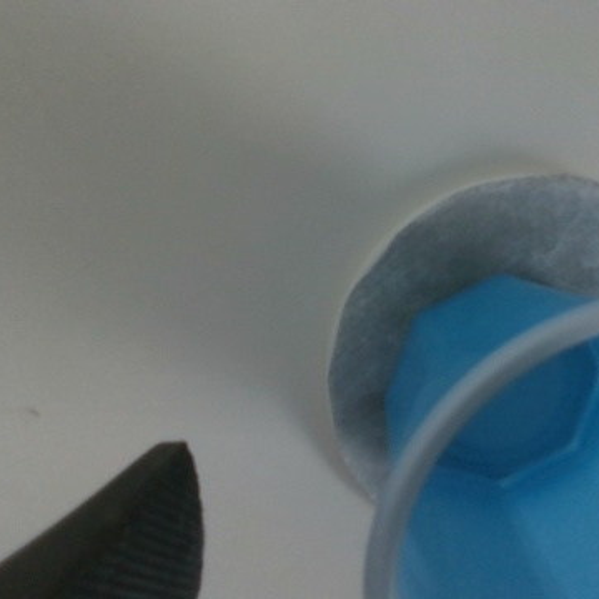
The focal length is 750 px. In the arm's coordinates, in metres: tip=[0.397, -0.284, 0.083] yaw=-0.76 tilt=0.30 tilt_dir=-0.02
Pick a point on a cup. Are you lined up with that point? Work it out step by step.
Cup: pixel (511, 383)
Going straight down, the gripper lands at: (382, 410)
Gap right in the picture ≈ 0.029 m
Gap up in the picture ≈ 0.004 m
Picture right, in the arm's axes = (cos(yaw), sin(yaw)) = (cos(-0.76), sin(-0.76)) = (0.725, -0.689)
Picture up, in the arm's axes = (-sin(yaw), cos(yaw)) = (0.689, 0.725)
Move = gap right × picture right + gap up × picture up = 0.029 × (0.725, -0.689) + 0.004 × (0.689, 0.725) = (0.024, -0.017) m
Goal = tip + move = (0.397, -0.284) + (0.024, -0.017) = (0.421, -0.301) m
Length of the move = √(0.024² + (-0.017)²) = 0.029 m
Lined up (within 0.02 m)? 0.029 ≥ 0.02, so no
